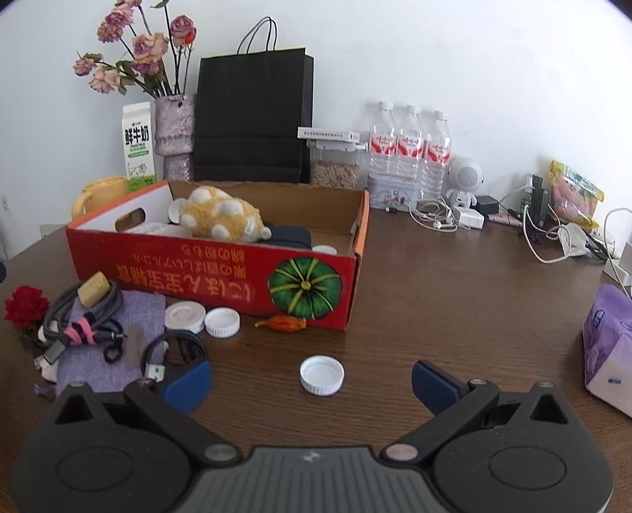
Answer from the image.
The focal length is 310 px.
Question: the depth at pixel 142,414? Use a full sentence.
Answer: In this image, the depth of pixel 142,414 is roughly 6 cm.

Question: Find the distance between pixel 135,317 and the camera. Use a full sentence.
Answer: In camera coordinates, pixel 135,317 has a depth of 23 cm.

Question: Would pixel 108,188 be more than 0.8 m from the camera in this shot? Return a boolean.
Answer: false

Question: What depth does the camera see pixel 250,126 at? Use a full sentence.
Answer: In camera coordinates, pixel 250,126 has a depth of 61 cm.

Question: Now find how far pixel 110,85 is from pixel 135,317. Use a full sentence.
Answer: The real-world distance between pixel 135,317 and pixel 110,85 is approximately 62 cm.

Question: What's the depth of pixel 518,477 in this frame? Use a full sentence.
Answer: Pixel 518,477 lies at roughly 4 cm from the camera.

